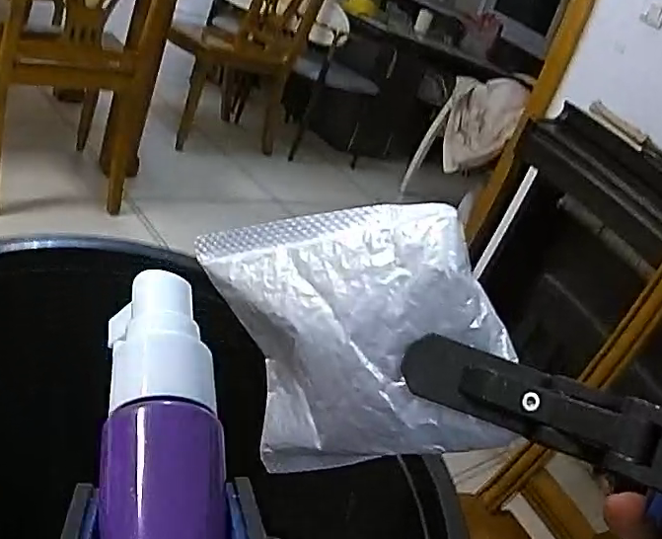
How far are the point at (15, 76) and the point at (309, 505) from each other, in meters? I get 1.527 m.
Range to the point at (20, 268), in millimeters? Looks like 254 mm.
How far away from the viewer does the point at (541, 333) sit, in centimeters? The point at (541, 333) sits about 143.6 cm away.
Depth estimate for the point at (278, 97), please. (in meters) Depth: 2.720 m.
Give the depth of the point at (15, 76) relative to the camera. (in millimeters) The camera is 1423 mm from the point at (15, 76).
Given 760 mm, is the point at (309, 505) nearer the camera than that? yes
